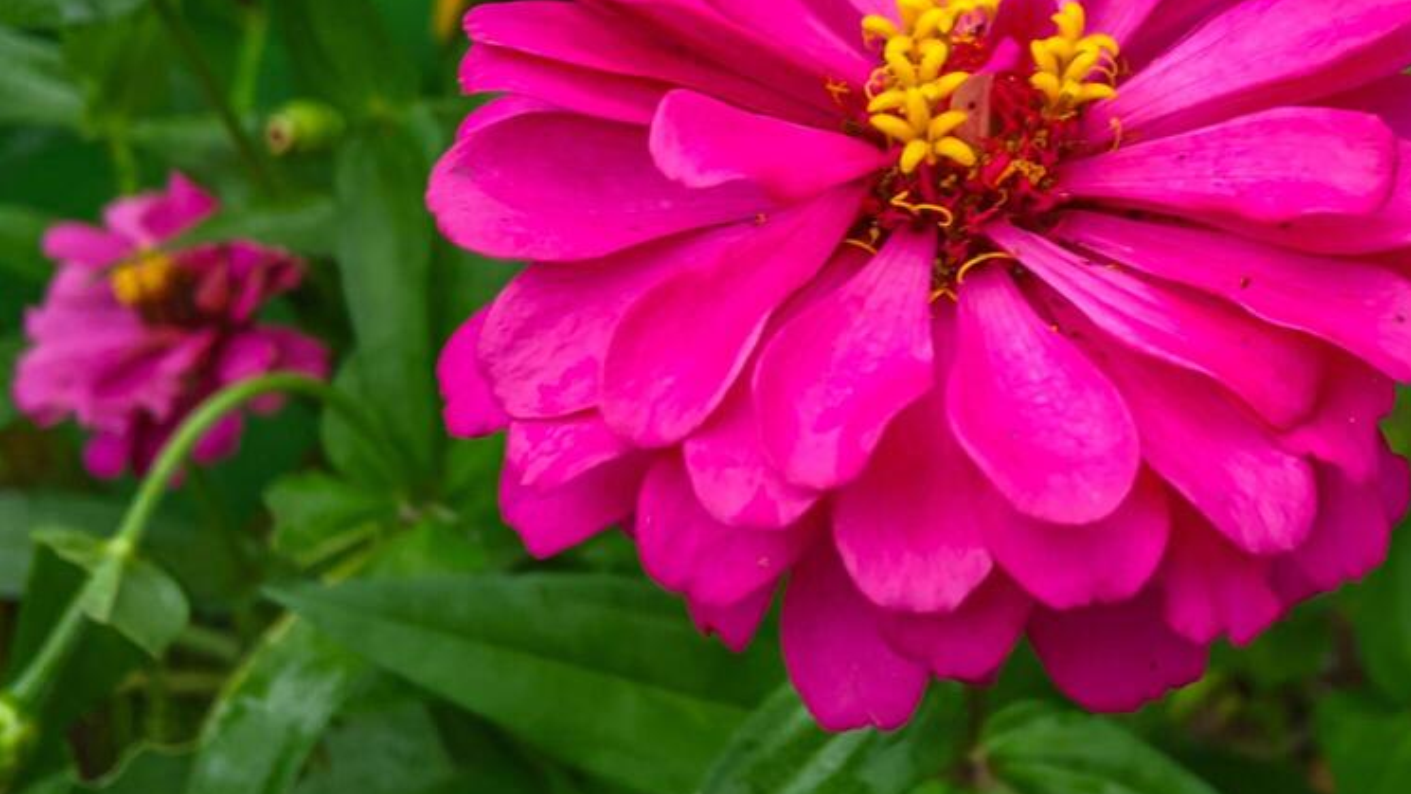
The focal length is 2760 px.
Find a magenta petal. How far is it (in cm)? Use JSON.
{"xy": [567, 190], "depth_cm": 23.2}
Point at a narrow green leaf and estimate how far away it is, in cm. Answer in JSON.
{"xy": [555, 662], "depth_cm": 28.5}
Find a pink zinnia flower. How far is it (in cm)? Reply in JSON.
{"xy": [974, 218], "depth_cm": 24.3}
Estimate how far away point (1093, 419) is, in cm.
22.0
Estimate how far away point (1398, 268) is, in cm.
22.7
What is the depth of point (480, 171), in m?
0.230
